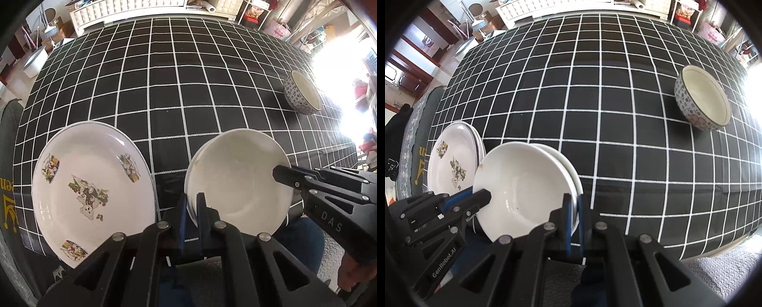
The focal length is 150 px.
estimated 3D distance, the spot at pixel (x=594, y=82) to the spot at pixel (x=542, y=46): 0.173 m.
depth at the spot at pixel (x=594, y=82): 0.210 m.
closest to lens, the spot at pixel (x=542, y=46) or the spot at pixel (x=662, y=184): The spot at pixel (x=662, y=184).
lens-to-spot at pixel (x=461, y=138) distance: 0.212 m.
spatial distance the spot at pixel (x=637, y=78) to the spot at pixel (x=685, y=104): 0.095 m.
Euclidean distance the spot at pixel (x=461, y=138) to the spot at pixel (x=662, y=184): 0.347 m.
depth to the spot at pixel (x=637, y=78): 0.199 m.
